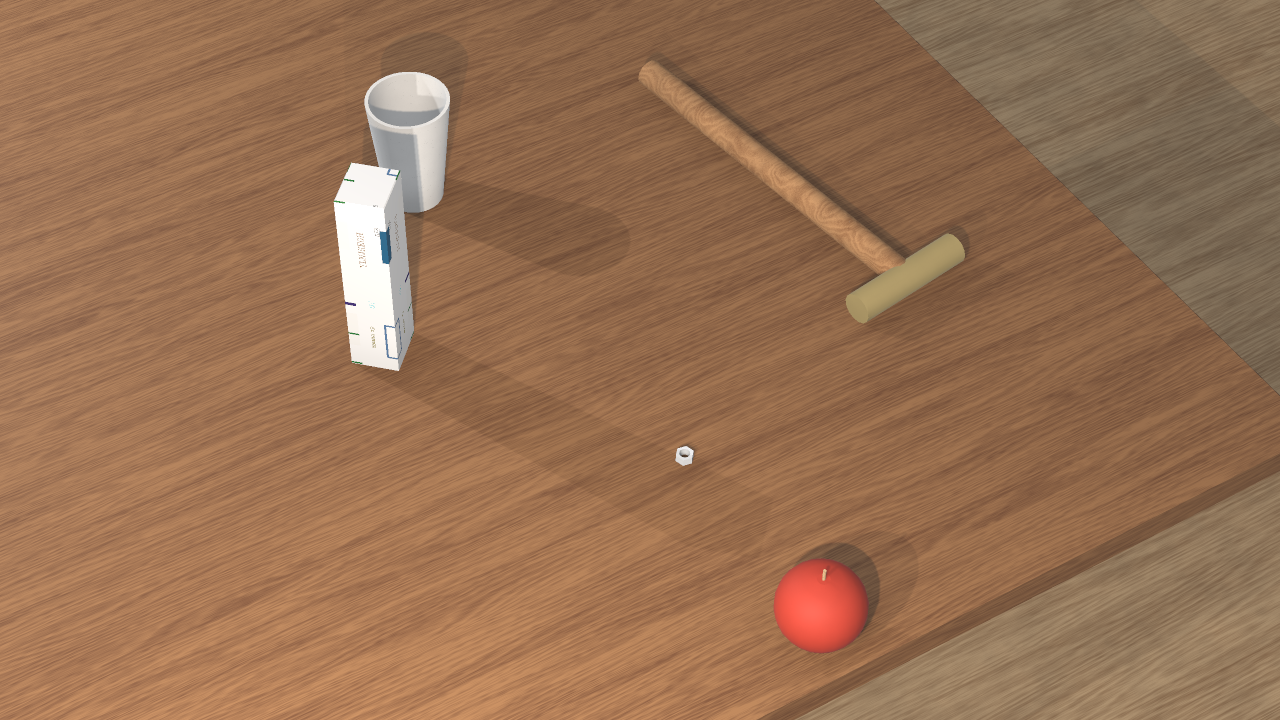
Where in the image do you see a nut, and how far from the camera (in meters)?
(684, 452), 1.936 meters

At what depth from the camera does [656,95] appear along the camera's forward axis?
7.234ft

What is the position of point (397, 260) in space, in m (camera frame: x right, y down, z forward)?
(-0.187, -0.077, 1.927)

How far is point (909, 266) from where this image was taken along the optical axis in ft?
6.695

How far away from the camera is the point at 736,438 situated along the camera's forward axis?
6.396 ft

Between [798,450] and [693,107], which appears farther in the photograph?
[693,107]

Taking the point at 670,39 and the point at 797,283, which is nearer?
the point at 797,283

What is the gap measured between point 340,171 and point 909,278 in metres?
0.500

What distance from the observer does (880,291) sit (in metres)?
2.023

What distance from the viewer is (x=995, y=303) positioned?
2050 millimetres

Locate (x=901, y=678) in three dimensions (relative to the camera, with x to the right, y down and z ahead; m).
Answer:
(0.270, 0.329, 2.572)

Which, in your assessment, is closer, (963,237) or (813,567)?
(813,567)

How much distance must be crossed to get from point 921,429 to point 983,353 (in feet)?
0.324

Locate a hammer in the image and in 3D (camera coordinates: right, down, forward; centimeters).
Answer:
(812, 203), at (14.5, -13.1, 209.4)

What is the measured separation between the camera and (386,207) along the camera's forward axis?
1866mm

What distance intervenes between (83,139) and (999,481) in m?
0.851

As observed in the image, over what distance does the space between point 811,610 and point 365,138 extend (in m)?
0.659

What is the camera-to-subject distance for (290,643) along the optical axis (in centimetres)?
181.4

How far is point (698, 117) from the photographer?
85.39 inches
